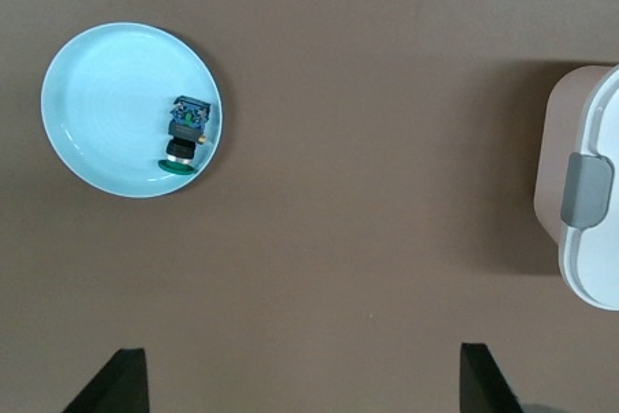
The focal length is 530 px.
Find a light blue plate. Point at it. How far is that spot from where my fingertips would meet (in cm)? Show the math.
Where the fingertips would meet: at (307, 355), depth ≈ 16.4 cm
Light blue plate: at (112, 84), depth ≈ 55.3 cm
Ahead = object depth − fingertip depth = 55.3 − 16.4 = 38.9 cm
Right of the fingertips ≈ -22.8 cm
Down from the fingertips ≈ -13.6 cm
Distance = √(ahead² + right² + down²) = √(38.9² + (-22.8)² + (-13.6)²) = 47.1 cm
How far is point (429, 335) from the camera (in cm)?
65.7
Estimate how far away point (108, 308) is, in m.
0.62
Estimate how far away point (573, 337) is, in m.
0.67
